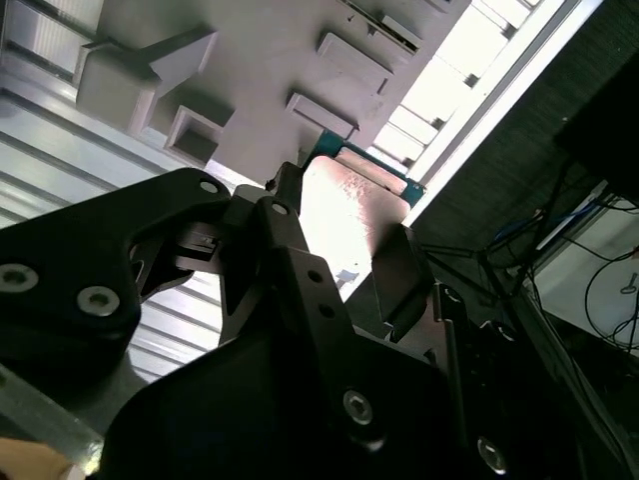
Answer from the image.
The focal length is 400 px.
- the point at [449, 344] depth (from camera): 9.3cm
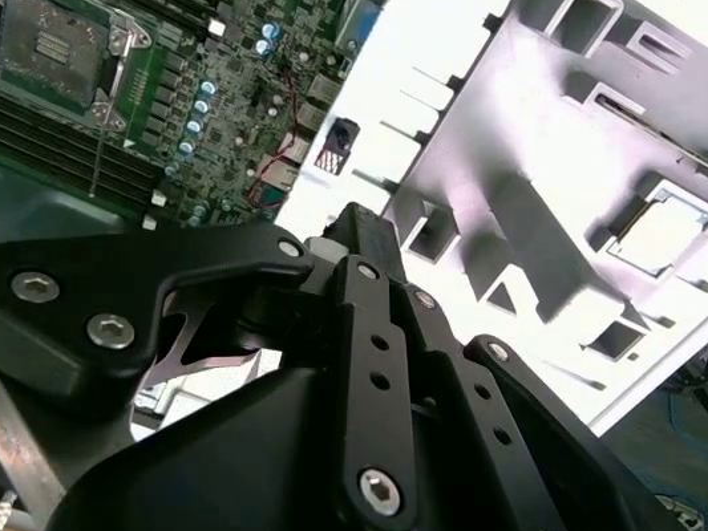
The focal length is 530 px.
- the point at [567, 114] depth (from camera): 34.2cm
